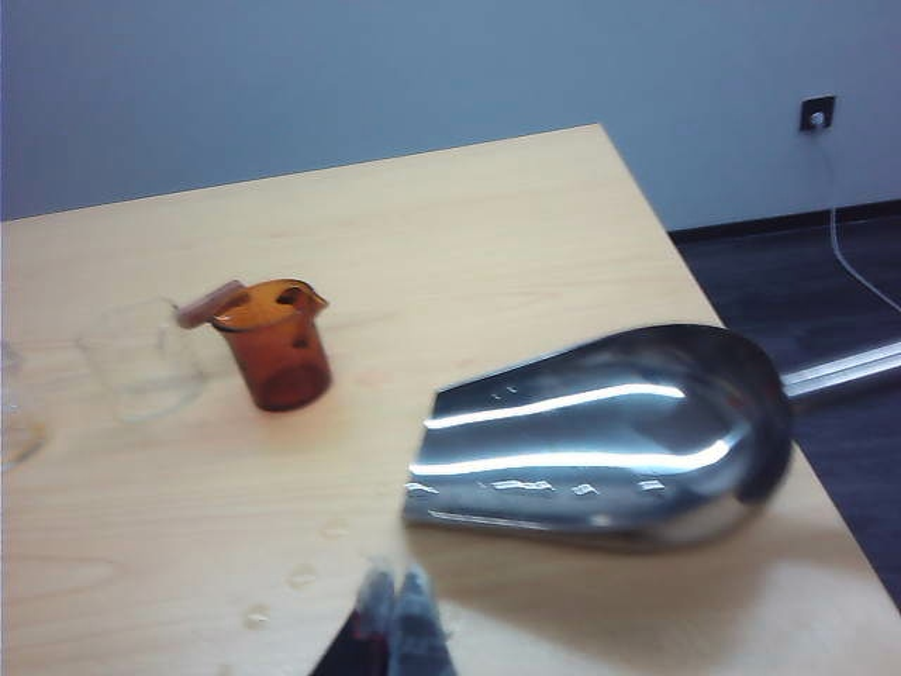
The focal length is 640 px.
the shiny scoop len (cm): 16.3
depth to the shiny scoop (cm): 29.2
